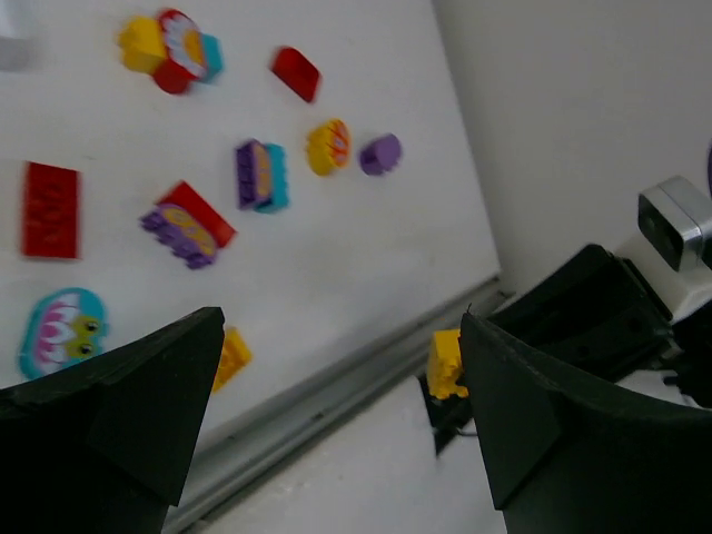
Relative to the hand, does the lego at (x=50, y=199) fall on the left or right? left
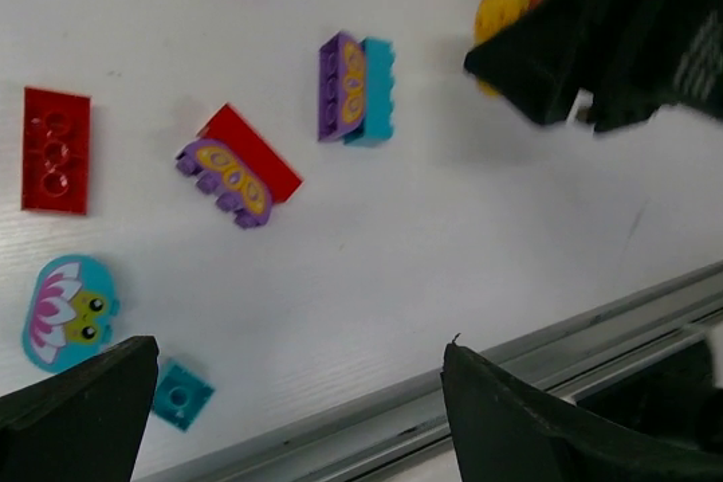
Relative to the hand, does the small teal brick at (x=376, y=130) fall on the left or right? right
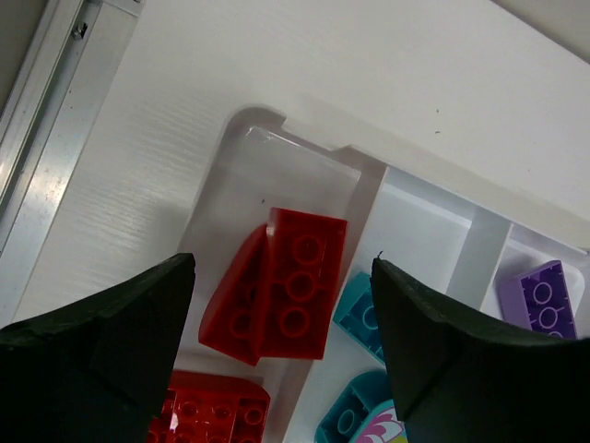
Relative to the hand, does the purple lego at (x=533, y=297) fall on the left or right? right
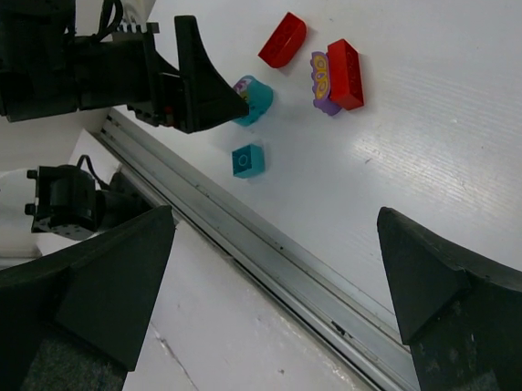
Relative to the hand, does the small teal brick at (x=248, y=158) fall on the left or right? left
